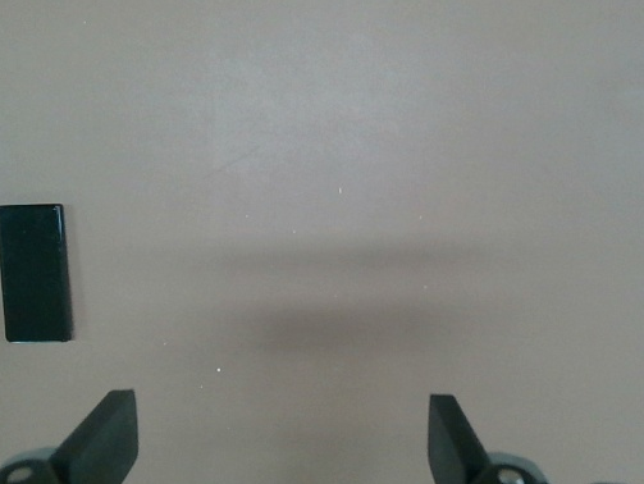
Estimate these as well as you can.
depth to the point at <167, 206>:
55 centimeters
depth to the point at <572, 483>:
60 centimeters
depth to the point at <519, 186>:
55 centimeters
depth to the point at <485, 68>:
54 centimeters
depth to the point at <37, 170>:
55 centimeters
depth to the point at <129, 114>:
54 centimeters
